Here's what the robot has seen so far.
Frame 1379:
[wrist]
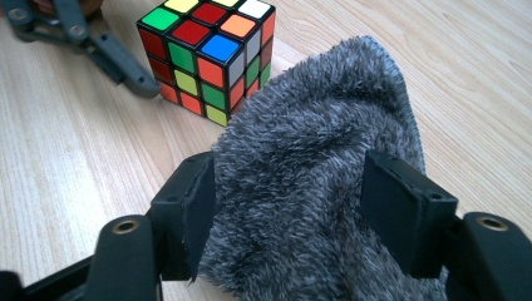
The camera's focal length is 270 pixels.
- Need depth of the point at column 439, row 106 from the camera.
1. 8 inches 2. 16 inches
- 1.
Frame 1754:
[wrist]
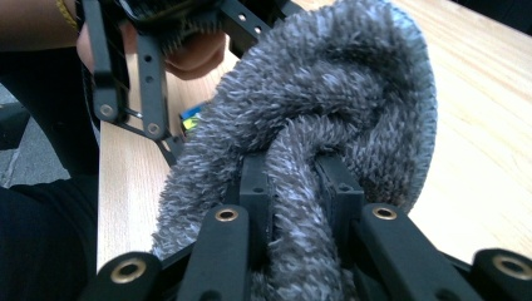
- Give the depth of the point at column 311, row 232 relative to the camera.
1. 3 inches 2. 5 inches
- 1.
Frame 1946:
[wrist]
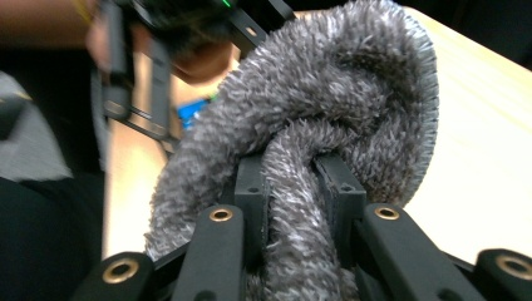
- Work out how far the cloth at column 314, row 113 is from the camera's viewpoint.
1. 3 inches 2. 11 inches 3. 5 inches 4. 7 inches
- 1.
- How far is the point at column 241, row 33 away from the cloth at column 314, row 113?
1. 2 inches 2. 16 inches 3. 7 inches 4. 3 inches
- 4.
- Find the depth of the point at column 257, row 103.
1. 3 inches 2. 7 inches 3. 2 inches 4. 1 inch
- 1.
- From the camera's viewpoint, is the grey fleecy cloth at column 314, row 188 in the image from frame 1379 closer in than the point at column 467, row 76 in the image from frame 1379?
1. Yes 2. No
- 1.
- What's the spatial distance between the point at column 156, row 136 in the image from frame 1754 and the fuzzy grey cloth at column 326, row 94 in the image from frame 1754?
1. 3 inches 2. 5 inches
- 1.
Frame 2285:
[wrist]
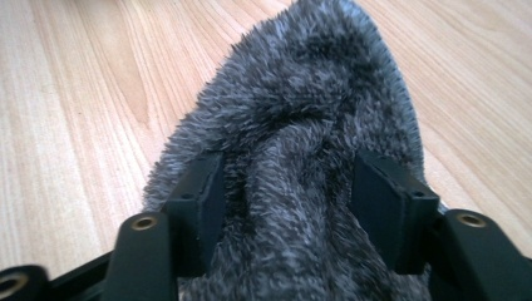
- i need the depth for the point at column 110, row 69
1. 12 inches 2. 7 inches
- 2.
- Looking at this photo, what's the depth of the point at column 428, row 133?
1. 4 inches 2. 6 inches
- 2.
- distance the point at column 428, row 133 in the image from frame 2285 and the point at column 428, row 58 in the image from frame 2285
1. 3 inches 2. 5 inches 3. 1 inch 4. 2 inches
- 4.
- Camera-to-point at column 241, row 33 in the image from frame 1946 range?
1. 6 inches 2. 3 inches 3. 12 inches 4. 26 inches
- 1.
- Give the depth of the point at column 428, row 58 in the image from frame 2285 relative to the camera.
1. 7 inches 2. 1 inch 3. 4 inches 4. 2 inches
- 1.
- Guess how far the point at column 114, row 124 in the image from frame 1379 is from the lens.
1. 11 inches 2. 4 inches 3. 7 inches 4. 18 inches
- 3.
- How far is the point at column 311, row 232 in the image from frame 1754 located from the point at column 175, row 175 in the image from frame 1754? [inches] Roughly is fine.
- 2 inches
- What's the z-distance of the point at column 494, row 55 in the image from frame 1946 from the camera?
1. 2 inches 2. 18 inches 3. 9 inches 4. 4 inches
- 2.
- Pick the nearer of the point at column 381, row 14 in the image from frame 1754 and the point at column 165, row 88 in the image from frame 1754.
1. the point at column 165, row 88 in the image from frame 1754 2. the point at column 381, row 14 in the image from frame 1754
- 2.
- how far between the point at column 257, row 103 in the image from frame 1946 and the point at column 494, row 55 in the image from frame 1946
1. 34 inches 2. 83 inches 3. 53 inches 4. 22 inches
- 4.
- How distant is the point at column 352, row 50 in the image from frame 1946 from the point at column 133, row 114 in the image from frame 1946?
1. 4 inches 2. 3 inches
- 1.
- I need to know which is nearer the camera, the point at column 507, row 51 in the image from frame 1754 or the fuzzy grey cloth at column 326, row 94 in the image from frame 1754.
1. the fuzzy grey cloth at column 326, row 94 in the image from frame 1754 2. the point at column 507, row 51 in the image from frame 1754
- 1.
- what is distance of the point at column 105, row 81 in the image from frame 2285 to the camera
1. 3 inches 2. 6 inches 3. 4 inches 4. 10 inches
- 2.
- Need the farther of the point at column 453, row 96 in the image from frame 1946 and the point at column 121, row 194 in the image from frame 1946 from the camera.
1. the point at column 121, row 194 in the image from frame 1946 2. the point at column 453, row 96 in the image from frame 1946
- 2.
